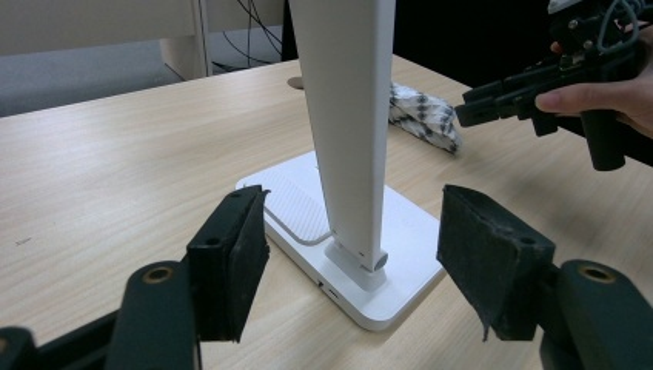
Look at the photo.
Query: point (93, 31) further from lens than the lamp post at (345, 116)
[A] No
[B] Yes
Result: B
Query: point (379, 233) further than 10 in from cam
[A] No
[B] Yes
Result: A
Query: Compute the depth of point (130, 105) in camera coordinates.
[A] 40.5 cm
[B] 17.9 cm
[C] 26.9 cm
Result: A
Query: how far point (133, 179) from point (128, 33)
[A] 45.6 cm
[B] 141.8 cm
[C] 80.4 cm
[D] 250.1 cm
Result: B
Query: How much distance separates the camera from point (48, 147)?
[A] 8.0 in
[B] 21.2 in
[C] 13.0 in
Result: C
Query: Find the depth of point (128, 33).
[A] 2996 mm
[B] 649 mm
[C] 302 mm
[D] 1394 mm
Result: D
